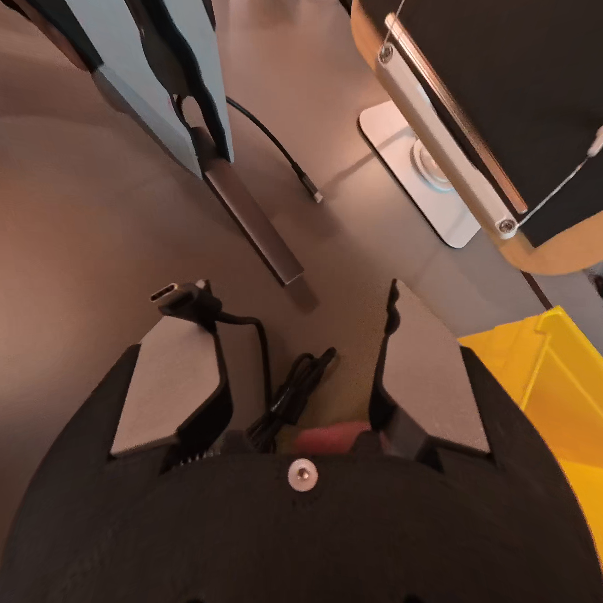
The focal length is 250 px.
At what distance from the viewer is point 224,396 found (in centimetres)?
7.2

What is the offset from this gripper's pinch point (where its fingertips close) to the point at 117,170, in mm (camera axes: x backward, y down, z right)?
(-52, -92, -148)

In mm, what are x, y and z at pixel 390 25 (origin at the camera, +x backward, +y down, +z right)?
(-229, -249, 81)

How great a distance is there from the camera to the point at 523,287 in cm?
38.2

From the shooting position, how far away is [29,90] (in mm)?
195

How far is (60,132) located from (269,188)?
166 mm

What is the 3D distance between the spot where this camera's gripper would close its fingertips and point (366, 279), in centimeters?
14.0

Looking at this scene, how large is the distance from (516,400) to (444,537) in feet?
0.564

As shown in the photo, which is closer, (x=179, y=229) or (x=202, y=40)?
(x=202, y=40)

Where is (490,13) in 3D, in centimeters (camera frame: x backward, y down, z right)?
(-20.4, -23.2, 15.3)

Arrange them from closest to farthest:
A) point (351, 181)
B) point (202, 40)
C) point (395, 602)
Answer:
point (395, 602) → point (202, 40) → point (351, 181)

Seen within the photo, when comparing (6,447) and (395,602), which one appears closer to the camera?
(395,602)

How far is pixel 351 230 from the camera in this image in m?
0.283

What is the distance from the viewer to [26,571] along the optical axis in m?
0.041

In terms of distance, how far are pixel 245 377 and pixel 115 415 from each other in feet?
0.462

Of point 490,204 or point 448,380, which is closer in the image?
point 448,380

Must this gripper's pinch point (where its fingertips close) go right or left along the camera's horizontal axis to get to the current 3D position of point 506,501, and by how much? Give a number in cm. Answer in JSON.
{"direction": "right", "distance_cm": 4.1}

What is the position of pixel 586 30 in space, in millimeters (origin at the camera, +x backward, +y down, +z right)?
(-189, -202, 212)

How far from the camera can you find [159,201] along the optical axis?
211 mm

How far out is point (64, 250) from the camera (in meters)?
0.178

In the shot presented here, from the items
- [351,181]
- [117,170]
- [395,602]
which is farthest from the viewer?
[351,181]

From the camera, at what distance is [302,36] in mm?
336

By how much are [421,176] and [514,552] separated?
39.9 centimetres

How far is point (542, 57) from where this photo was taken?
7.93 inches

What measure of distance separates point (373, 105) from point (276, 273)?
1.105 feet

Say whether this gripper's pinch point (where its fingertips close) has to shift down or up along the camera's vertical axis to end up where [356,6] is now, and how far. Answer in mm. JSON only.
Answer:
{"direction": "up", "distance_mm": 263}

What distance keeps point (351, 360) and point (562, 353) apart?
7.30 inches
